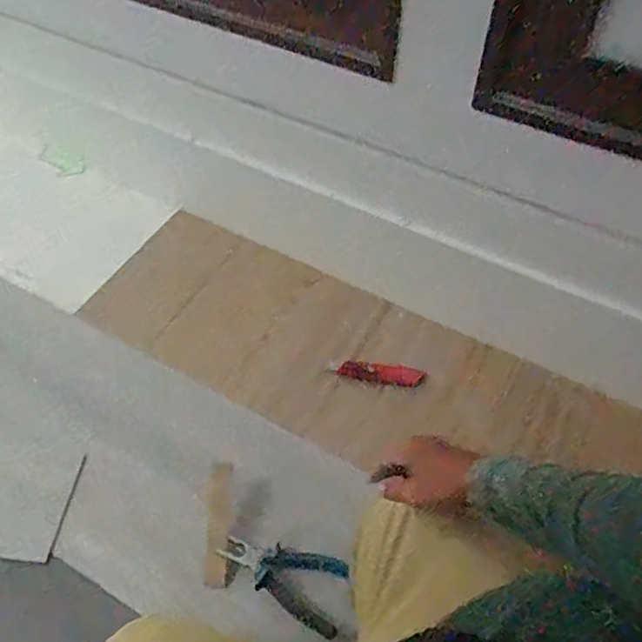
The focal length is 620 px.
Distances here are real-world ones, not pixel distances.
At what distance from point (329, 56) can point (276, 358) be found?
0.455 meters

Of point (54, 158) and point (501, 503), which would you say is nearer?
point (501, 503)

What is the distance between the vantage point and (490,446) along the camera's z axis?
90.7 cm

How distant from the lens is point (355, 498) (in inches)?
33.01

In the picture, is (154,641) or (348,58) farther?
(348,58)

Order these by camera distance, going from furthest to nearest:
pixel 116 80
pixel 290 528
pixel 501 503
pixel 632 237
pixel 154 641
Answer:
pixel 116 80
pixel 290 528
pixel 632 237
pixel 154 641
pixel 501 503

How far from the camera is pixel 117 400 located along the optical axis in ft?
3.091

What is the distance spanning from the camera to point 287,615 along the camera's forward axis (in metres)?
0.754

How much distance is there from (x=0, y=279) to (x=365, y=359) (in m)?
0.649

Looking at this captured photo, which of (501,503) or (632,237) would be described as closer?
(501,503)

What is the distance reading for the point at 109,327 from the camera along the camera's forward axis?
1.022 metres

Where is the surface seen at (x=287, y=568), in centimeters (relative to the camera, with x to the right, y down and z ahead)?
(-4.3, 31.4, 78.2)

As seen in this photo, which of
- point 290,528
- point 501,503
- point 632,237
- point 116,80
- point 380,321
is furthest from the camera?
point 116,80

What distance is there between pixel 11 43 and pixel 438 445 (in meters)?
1.129

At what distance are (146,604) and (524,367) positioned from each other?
61.7cm

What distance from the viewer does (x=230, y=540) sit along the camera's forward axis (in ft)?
2.593

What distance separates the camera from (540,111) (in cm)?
67.1

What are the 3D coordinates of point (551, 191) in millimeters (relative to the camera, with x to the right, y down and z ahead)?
(276, -155, 738)

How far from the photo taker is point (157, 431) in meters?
0.905

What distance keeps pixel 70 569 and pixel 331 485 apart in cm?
35.8

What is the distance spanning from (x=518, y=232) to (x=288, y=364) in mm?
400

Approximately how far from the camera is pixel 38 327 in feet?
3.399

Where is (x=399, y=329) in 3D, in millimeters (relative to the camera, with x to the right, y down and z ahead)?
(123, 13, 959)
